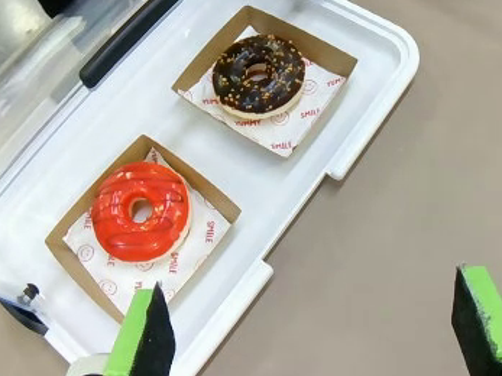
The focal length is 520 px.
When the chocolate donut located at column 249, row 96 and the red-iced donut located at column 130, row 240 are compared by camera distance, the farther is the chocolate donut.
For the chocolate donut located at column 249, row 96, the width is 91 millimetres.
The straight-line distance between the chocolate donut located at column 249, row 96 and the red-iced donut located at column 130, row 240 is 177 millimetres.
